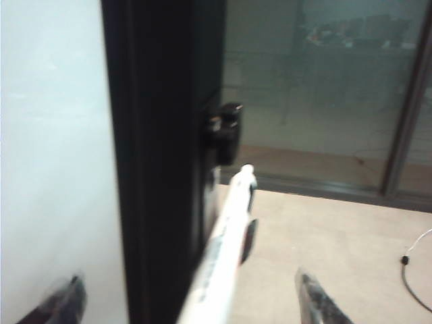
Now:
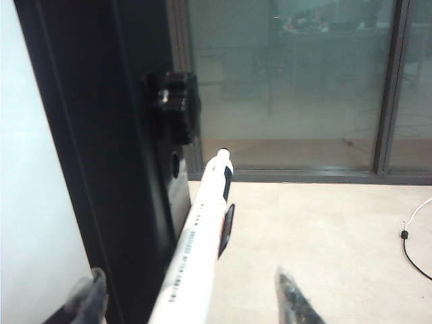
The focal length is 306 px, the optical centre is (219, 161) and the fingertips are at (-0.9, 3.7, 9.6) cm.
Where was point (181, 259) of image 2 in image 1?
[208, 267]
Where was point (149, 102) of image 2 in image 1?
[203, 128]
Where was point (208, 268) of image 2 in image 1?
[229, 276]
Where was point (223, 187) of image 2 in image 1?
[247, 203]
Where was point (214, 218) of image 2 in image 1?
[237, 231]
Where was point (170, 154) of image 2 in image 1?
[209, 171]
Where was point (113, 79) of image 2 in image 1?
[180, 110]
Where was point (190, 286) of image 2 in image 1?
[215, 290]
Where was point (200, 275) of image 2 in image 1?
[224, 281]
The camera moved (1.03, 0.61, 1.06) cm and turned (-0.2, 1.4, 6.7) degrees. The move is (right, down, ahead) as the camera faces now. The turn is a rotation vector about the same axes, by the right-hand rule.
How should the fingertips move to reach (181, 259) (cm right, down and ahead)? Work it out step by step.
Same point in image 1: (208, 267)
Lens distortion: small
Without the rotation = (208, 267) rotated by (0.2, -1.4, -6.7) degrees = (213, 267)
Disparity in x = 213 - 181 = 32 px
Pixels from centre = 213 - 219 = -6 px
Depth = (focal length * move right - pixels from centre * move ahead) / disparity = (306 * 1.03 - (-6) * 1.06) / 32 = (315.18 - (-6.36)) / 32 = 321.54 / 32 = 10.0 cm
Right of the camera = (x - centre x) * depth / focal length = (181 - 219) * 10.0 / 306 = -1.2 cm
Down from the camera = (y - centre y) * depth / focal length = (259 - 161) * 10.0 / 306 = 3.2 cm
From the fingertips = (right, down, depth) - fingertips = (-1.2, 3.2, 10.0) - (-0.9, 3.7, 9.6) = (-0.3, -0.5, 0.4) cm
Between the fingers? maybe
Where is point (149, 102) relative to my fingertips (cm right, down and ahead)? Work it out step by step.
Same point in image 1: (203, 128)
Lens distortion: small
Without the rotation = (203, 128) rotated by (0.2, -1.4, -6.7) degrees = (192, 129)
Disparity in x = 192 - 149 = 43 px
Pixels from centre = 192 - 219 = -27 px
Depth = (focal length * move right - pixels from centre * move ahead) / disparity = (306 * 1.03 - (-27) * 1.06) / 43 = (315.18 - (-28.62)) / 43 = 343.8 / 43 = 8.0 cm
Right of the camera = (x - centre x) * depth / focal length = (149 - 219) * 8.0 / 306 = -1.8 cm
Down from the camera = (y - centre y) * depth / focal length = (102 - 161) * 8.0 / 306 = -1.5 cm
From the fingertips = (right, down, depth) - fingertips = (-1.8, -1.5, 8.0) - (-0.9, 3.7, 9.6) = (-0.9, -5.2, -1.6) cm
Between the fingers? no
